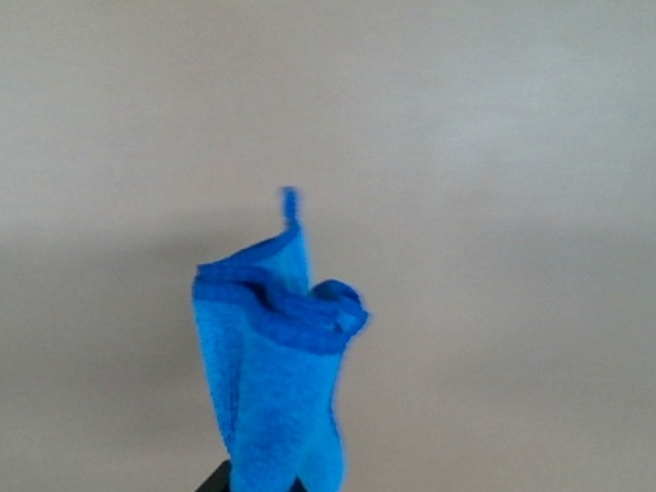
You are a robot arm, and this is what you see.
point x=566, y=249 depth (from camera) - 46.3 cm.
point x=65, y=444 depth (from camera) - 50.2 cm.
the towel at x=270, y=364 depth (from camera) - 12.5 cm.
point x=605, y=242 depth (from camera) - 46.0 cm.
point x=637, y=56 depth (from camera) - 43.8 cm.
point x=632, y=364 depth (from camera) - 47.2 cm.
